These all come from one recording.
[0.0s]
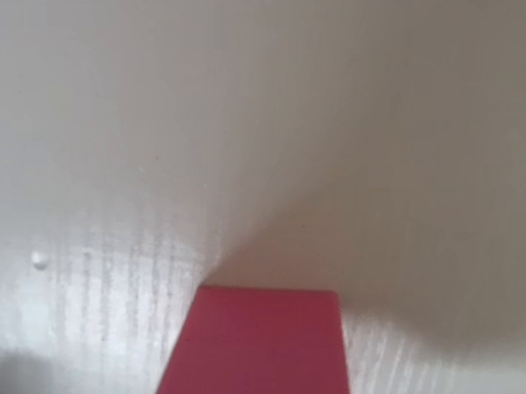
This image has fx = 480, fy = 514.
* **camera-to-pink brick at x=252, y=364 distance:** 0.08 m
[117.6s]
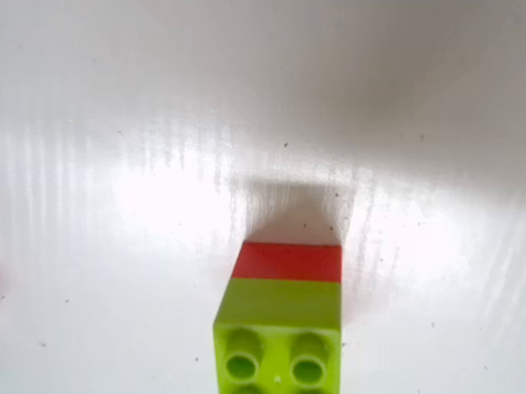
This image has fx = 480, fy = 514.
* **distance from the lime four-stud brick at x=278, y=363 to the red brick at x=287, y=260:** 0.03 m
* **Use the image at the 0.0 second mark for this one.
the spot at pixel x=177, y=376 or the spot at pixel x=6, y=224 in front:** The spot at pixel x=177, y=376
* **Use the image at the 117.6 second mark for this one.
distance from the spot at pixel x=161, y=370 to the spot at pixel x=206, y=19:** 0.11 m
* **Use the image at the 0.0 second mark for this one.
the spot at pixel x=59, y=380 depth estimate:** 0.12 m
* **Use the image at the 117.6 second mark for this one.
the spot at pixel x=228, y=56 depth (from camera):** 0.13 m
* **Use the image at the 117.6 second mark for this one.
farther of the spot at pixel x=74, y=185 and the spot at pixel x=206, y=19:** The spot at pixel x=74, y=185
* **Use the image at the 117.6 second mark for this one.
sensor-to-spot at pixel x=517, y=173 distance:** 0.13 m
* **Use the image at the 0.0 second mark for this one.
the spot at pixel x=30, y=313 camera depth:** 0.11 m
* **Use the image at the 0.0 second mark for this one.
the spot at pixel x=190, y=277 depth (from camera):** 0.11 m
